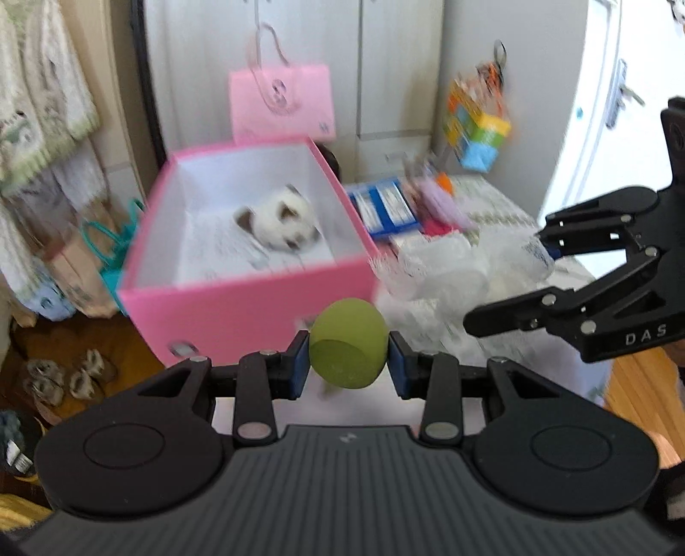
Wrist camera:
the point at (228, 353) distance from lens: 26 cm.
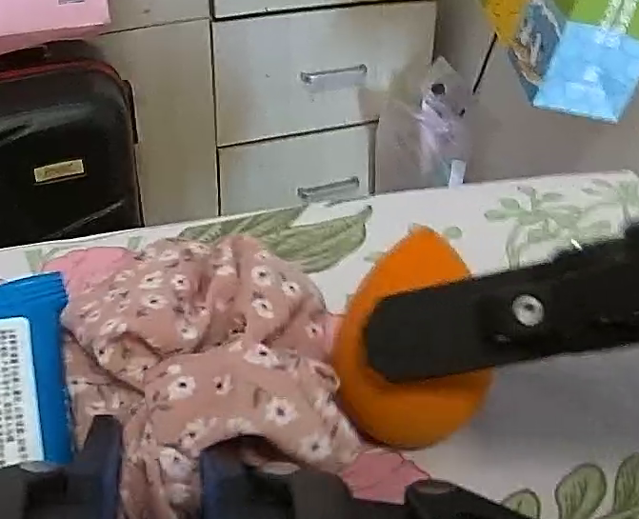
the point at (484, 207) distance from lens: 27 cm.
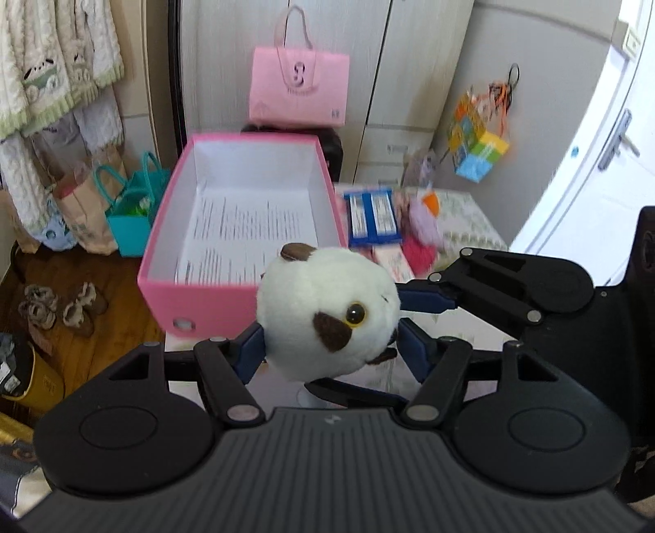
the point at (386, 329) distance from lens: 12 cm.
